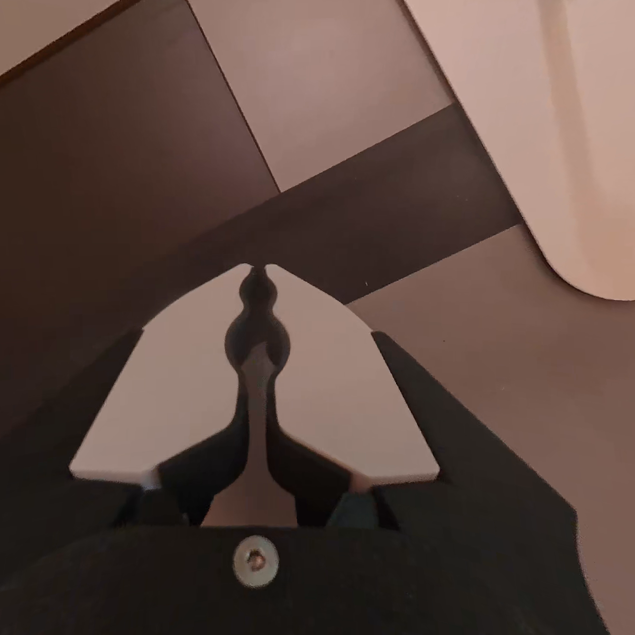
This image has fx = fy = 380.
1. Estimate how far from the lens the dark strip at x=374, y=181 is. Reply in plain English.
Roughly 14.1 centimeters.
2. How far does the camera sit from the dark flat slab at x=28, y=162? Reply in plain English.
About 13.3 centimeters.
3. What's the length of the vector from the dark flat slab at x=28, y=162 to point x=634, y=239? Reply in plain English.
My estimate is 22.1 centimeters.
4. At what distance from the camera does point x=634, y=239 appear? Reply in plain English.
It's 14.5 centimeters away.
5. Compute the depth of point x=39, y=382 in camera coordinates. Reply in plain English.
Approximately 14.6 centimeters.
